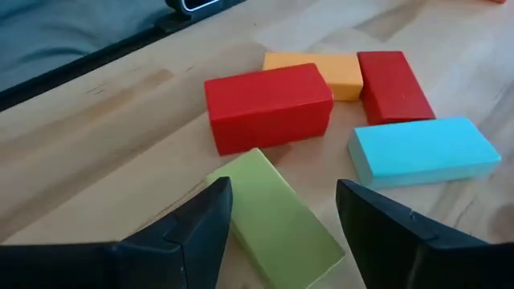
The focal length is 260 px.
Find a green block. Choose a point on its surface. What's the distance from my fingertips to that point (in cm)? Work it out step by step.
Where the fingertips would meet: at (288, 189), depth ≈ 10.9 cm
Green block: at (276, 216), depth ≈ 10.0 cm
Ahead = object depth − fingertip depth = 10.0 − 10.9 = -0.9 cm
Right of the fingertips ≈ -0.5 cm
Down from the fingertips ≈ 0.9 cm
Straight-line distance = √(ahead² + right² + down²) = √((-0.9)² + (-0.5)² + 0.9²) = 1.4 cm
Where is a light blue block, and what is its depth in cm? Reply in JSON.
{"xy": [422, 151], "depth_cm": 11.3}
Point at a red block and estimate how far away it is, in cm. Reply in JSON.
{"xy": [267, 106], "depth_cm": 11.6}
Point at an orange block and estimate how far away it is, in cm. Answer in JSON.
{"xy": [341, 74], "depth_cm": 14.6}
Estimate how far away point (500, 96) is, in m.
0.151
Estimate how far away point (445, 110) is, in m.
0.146
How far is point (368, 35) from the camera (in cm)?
19.0
